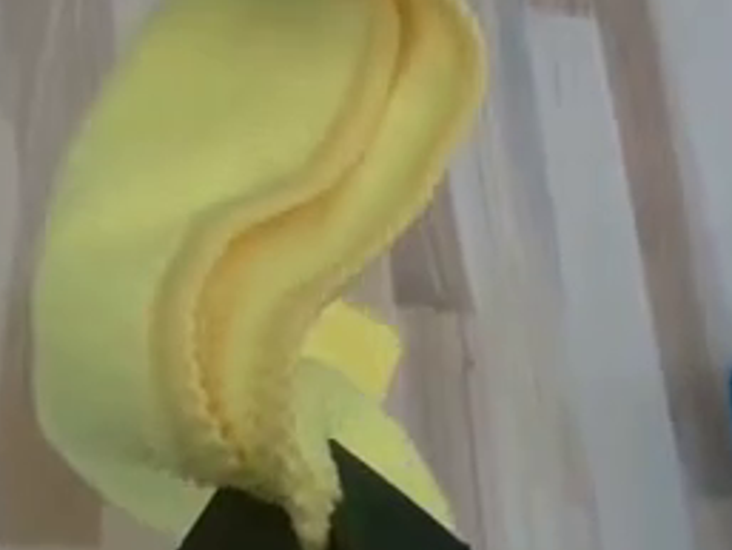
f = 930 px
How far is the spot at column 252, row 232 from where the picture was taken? It's about 0.112m away.
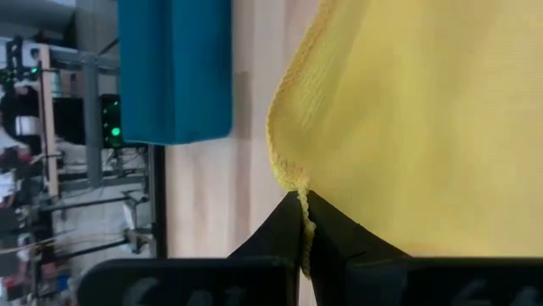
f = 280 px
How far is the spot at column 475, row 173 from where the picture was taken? It's about 0.142m away.
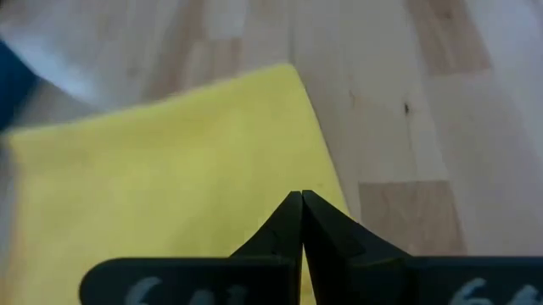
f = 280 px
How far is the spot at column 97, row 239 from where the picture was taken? It's about 0.174m away.
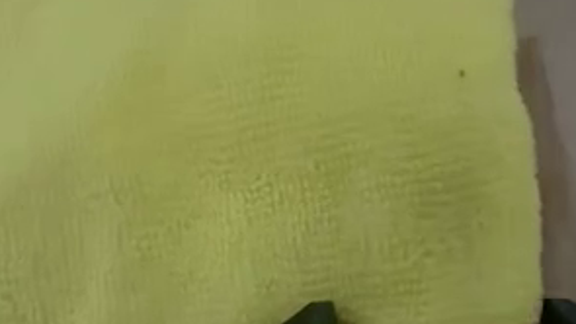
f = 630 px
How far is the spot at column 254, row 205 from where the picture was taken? It's about 0.114m away.
